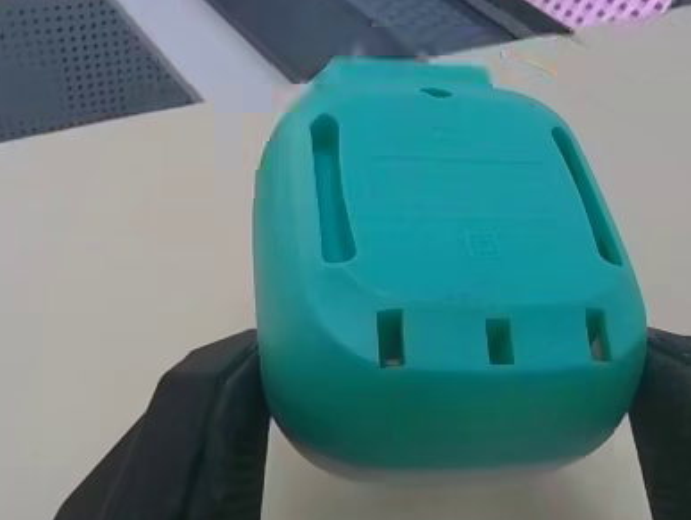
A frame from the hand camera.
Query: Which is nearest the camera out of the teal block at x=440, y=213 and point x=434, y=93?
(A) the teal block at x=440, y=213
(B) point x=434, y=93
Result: A
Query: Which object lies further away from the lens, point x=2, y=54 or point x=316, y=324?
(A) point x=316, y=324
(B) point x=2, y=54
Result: B
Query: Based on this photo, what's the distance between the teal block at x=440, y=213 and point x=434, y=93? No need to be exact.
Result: 3 cm
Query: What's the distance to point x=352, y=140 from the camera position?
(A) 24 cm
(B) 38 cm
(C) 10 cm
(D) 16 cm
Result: C
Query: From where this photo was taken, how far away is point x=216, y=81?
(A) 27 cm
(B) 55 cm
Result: B
